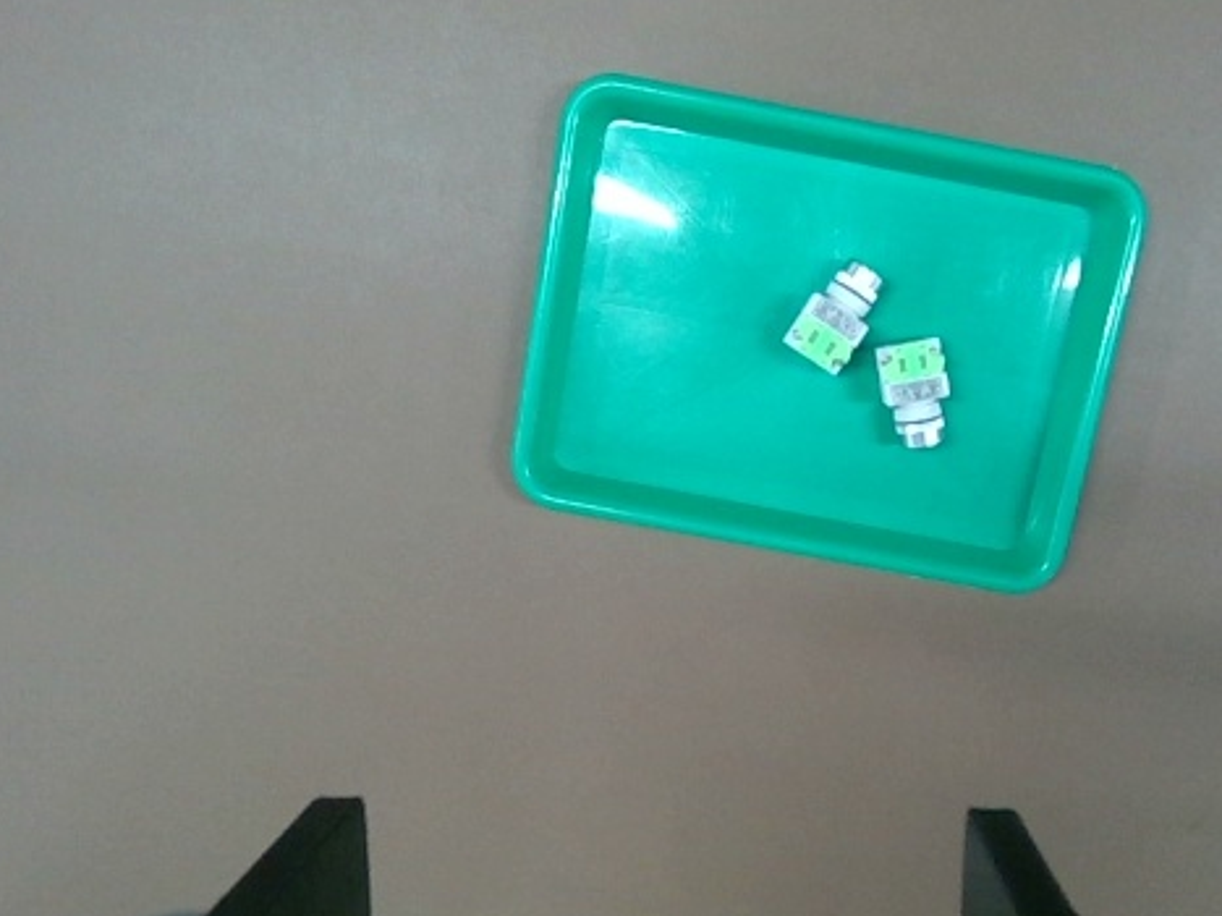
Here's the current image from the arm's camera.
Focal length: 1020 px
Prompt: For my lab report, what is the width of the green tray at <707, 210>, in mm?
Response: 336 millimetres

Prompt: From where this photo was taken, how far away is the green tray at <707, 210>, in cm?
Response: 60.1 centimetres

